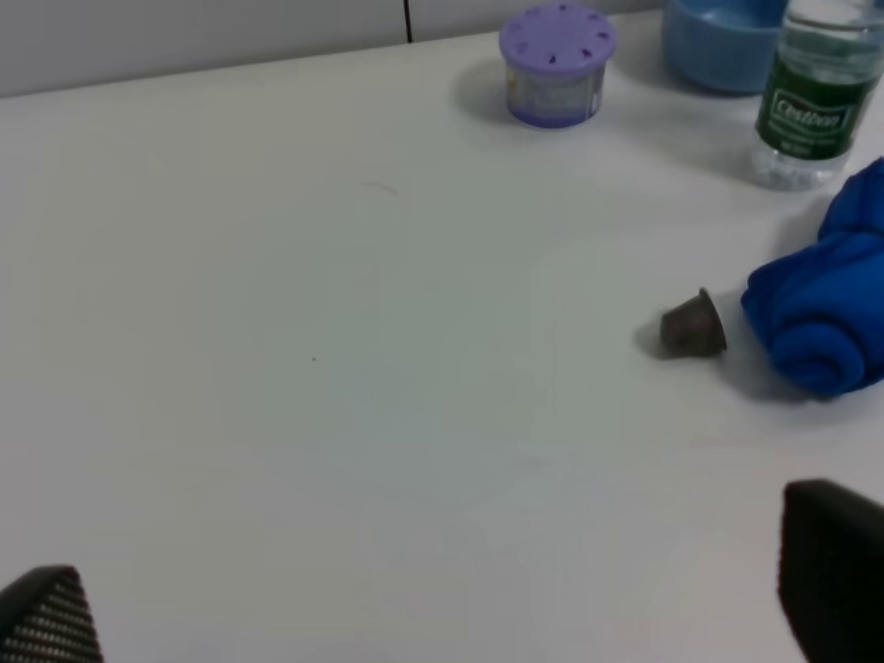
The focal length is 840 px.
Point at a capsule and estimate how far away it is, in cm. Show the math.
Location: (694, 326)
Edge pixels: (660, 343), (718, 317)
Span in pixels = sqrt((718 - 660)^2 + (343 - 317)^2) = 64 px
Real span: about 3.3 cm
Depth = focal length * real span / span in pixels = 840 * 3.3 / 64 = 43.3 cm
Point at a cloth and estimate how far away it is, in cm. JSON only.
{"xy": [822, 311], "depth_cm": 40.4}
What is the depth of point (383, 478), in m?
0.41
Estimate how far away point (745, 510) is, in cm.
39.0
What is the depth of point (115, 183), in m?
0.56
